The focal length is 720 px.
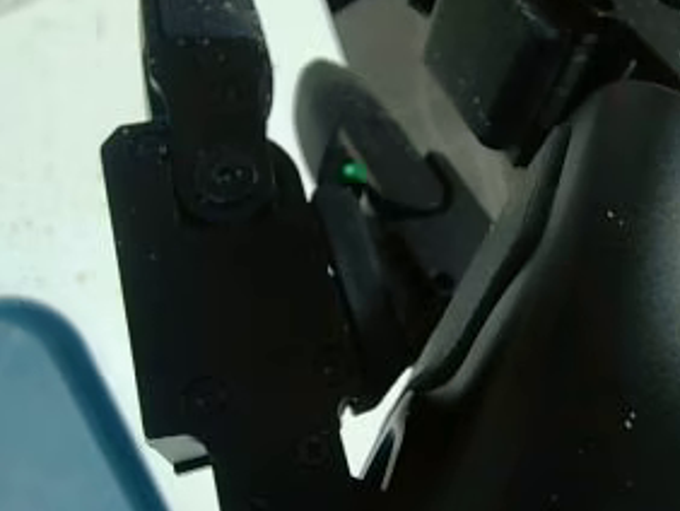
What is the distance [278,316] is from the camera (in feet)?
0.257

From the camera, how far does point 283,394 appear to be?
0.076 m

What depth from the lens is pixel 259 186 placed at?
83mm

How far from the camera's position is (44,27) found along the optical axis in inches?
12.19

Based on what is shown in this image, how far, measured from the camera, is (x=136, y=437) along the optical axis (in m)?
0.310

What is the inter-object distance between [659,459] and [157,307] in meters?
0.051

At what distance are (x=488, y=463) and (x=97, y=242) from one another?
0.280 m

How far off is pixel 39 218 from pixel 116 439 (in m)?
0.095

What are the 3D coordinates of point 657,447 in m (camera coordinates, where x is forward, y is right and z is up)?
(0.060, 0.027, -0.016)

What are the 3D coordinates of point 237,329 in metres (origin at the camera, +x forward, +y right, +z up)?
(0.078, -0.011, -0.008)

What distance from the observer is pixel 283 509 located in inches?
2.80

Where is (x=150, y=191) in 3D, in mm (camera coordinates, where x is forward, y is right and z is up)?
(82, -21, 7)

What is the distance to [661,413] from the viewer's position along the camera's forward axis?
2.40 inches

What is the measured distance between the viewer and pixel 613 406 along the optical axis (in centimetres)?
6.1

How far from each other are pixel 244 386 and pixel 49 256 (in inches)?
9.63

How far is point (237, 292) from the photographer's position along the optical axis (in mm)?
79

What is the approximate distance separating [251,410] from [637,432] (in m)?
0.037
